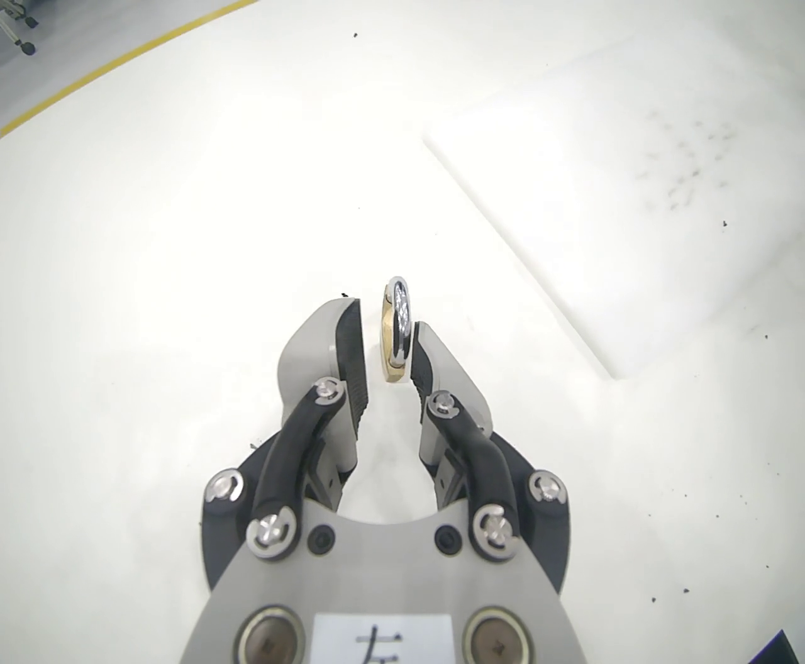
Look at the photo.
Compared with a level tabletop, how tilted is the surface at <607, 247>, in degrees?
2
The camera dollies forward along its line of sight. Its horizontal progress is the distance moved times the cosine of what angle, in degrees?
78
